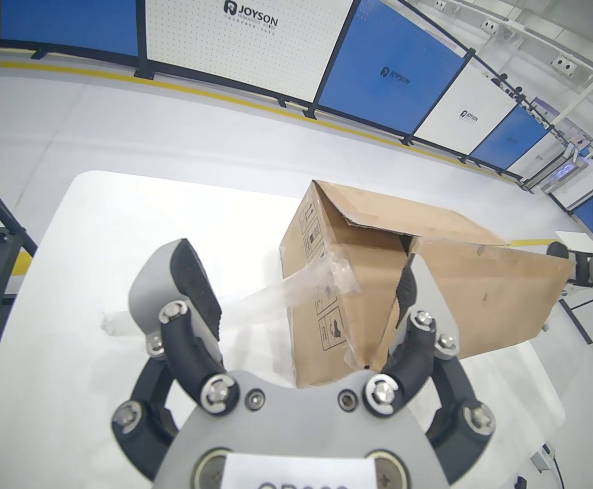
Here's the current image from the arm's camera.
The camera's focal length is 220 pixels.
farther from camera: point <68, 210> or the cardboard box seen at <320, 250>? Point <68, 210>, by depth.
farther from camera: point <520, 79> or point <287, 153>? Point <520, 79>, by depth.
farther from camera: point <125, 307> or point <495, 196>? Point <495, 196>, by depth.
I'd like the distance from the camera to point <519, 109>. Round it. It's 2.6 m away.
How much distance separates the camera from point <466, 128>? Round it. 2.8 m or so.
